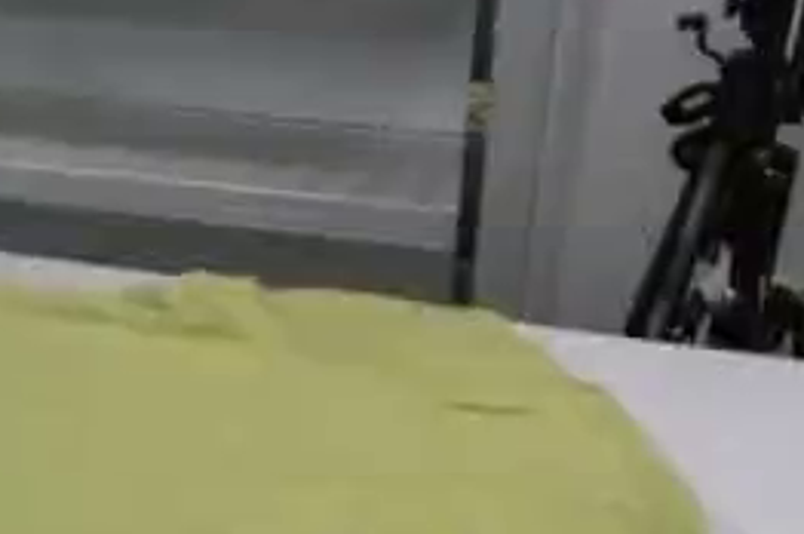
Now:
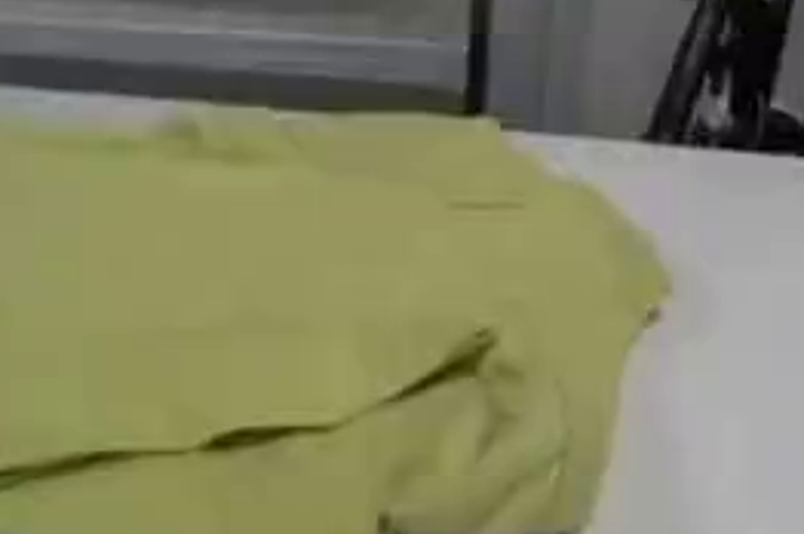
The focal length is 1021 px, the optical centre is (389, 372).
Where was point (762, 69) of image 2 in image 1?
[761, 242]
